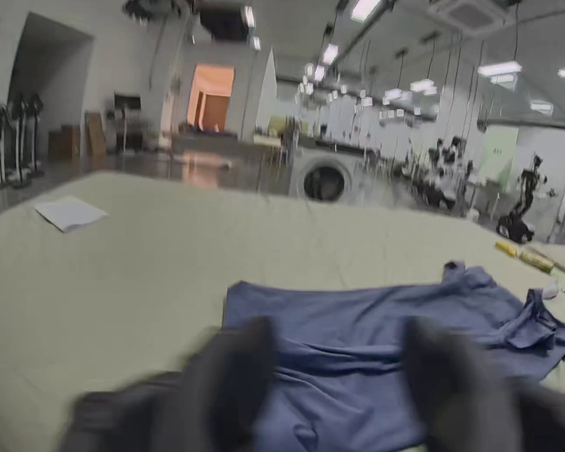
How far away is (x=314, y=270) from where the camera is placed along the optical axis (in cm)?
53.0

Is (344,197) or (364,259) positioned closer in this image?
(364,259)

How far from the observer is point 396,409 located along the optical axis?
221 mm

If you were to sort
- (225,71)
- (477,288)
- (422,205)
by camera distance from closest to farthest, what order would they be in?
(477,288) → (422,205) → (225,71)

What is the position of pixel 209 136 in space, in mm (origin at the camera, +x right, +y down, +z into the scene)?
(-555, -641, 1734)

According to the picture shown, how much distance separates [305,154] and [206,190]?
1174 mm

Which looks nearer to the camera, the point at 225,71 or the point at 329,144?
the point at 329,144

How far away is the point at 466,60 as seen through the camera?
16.109 ft

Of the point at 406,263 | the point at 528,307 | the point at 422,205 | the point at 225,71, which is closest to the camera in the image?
the point at 528,307

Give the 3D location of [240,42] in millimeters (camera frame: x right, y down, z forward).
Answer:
(-1393, -4861, 5537)

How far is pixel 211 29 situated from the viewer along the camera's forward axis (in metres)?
4.71

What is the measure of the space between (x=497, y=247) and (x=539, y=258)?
0.648 ft

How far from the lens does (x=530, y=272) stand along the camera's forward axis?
56.5 centimetres

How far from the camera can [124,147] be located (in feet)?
15.92

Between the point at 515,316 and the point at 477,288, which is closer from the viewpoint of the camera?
the point at 515,316

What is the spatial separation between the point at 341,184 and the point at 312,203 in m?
1.15

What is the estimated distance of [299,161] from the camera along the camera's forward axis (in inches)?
77.75

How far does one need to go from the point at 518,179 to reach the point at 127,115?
8109 mm

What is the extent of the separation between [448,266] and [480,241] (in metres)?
0.54

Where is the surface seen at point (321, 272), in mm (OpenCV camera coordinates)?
(81, 100, 521)

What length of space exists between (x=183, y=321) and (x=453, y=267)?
593 mm

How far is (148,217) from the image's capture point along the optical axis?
644mm

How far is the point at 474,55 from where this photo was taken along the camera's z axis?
4808mm
